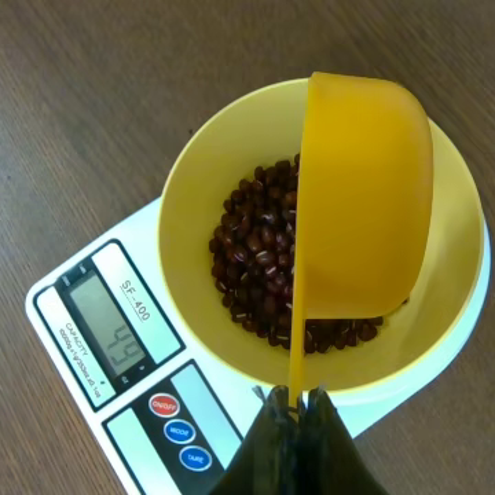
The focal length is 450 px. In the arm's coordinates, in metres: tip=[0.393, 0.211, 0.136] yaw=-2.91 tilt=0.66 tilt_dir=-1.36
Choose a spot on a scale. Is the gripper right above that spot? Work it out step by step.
Scale: at (168, 406)
Going straight down, the gripper lands at: (300, 375)
Offset right in the picture ≈ -0.063 m
Offset up in the picture ≈ -0.014 m
Picture right, in the arm's axes = (cos(yaw), sin(yaw)) = (cos(-2.91), sin(-2.91)) = (-0.973, -0.230)
Picture up, in the arm's axes = (-sin(yaw), cos(yaw)) = (0.230, -0.973)
Move = offset right × picture right + offset up × picture up = -0.063 × (-0.973, -0.230) + (-0.014) × (0.230, -0.973) = (0.058, 0.028) m
Target = tip + move = (0.393, 0.211) + (0.058, 0.028) = (0.451, 0.239) m
Length of the move = √(0.058² + 0.028²) = 0.064 m
Lined up (within 0.02 m)? 0.064 ≥ 0.02, so no
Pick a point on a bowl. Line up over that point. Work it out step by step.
Bowl: at (250, 135)
Going straight down, the gripper lands at: (300, 375)
Offset right in the picture ≈ -0.022 m
Offset up in the picture ≈ 0.101 m
Picture right, in the arm's axes = (cos(yaw), sin(yaw)) = (cos(-2.91), sin(-2.91)) = (-0.973, -0.230)
Picture up, in the arm's axes = (-sin(yaw), cos(yaw)) = (0.230, -0.973)
Move = offset right × picture right + offset up × picture up = -0.022 × (-0.973, -0.230) + 0.101 × (0.230, -0.973) = (0.045, -0.093) m
Target = tip + move = (0.393, 0.211) + (0.045, -0.093) = (0.438, 0.118) m
Length of the move = √(0.045² + (-0.093)²) = 0.103 m
Already lined up (within 0.02 m)? 0.103 ≥ 0.02, so no
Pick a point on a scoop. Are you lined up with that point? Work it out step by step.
Scoop: at (367, 146)
Going straight down, the gripper lands at: (300, 375)
Offset right in the picture ≈ 0.016 m
Offset up in the picture ≈ 0.062 m
Picture right, in the arm's axes = (cos(yaw), sin(yaw)) = (cos(-2.91), sin(-2.91)) = (-0.973, -0.230)
Picture up, in the arm's axes = (-sin(yaw), cos(yaw)) = (0.230, -0.973)
Move = offset right × picture right + offset up × picture up = 0.016 × (-0.973, -0.230) + 0.062 × (0.230, -0.973) = (-0.001, -0.064) m
Target = tip + move = (0.393, 0.211) + (-0.001, -0.064) = (0.392, 0.147) m
Length of the move = √((-0.001)² + (-0.064)²) = 0.064 m
Lined up (within 0.02 m)? 0.064 ≥ 0.02, so no
